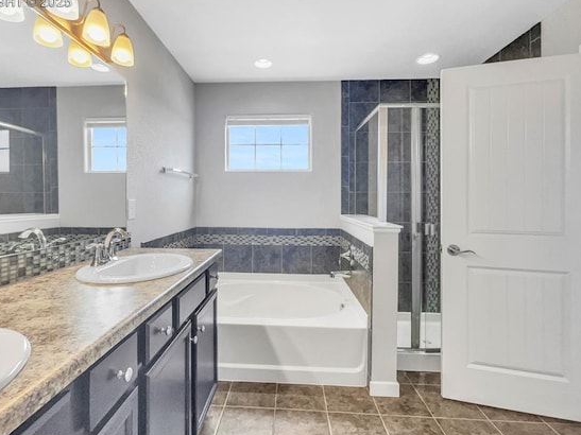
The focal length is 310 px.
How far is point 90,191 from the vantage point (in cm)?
152

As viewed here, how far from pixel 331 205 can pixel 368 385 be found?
5.55ft

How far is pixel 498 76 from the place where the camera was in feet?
6.03

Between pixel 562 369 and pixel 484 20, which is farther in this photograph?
pixel 484 20

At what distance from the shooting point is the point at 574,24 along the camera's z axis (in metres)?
1.96

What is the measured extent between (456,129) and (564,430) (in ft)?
5.73

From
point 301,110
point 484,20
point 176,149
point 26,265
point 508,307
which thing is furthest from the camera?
point 301,110

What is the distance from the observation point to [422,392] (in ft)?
6.58

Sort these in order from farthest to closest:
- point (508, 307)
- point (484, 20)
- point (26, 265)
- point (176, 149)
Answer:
point (176, 149) > point (484, 20) > point (508, 307) > point (26, 265)

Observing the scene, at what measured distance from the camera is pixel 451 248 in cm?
192

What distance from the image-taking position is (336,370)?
2048 millimetres

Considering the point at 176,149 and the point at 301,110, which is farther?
the point at 301,110

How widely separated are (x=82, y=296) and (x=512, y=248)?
2.11m

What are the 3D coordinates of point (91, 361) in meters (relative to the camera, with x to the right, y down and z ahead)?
(-0.41, 0.30, 0.62)

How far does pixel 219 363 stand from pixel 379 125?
2.16 metres

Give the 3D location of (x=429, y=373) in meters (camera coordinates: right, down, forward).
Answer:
(0.99, 1.12, 2.23)

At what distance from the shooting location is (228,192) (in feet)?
10.5

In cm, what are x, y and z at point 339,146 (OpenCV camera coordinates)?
(49, -71, 319)

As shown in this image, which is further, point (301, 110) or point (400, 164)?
point (301, 110)

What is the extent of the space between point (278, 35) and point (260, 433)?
2554mm

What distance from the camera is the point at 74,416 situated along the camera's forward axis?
0.61 m

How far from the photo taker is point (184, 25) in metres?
2.15

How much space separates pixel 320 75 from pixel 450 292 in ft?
7.33
